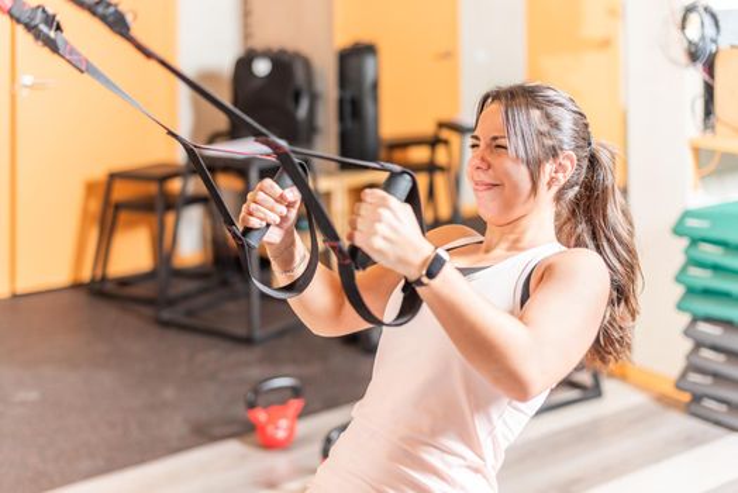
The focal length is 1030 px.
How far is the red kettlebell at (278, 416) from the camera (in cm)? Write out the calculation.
Edge pixels: (275, 376), (275, 449)
True span ≈ 20.6 cm
Span in the image = 449 − 376 = 73 px
Distance from the camera = focal length × true span ÷ span in the image = 1030 × 20.6 ÷ 73 = 290.7 cm
